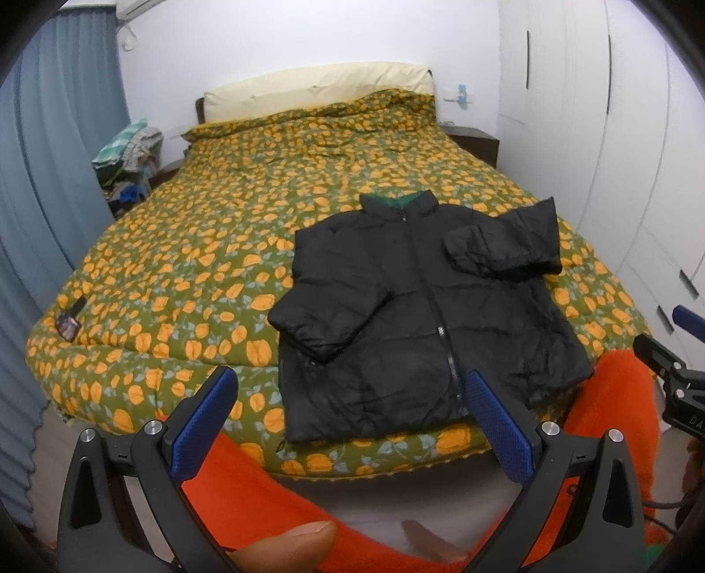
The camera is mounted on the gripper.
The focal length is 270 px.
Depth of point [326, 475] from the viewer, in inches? Somewhere near 12.6in.
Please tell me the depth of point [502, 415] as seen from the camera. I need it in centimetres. Close to 7.6cm.
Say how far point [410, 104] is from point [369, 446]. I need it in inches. About 72.5in, straight-line.
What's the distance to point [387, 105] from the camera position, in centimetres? 144.4cm.
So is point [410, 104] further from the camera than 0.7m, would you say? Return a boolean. true
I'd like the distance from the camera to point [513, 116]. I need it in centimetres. That's 146.4cm.
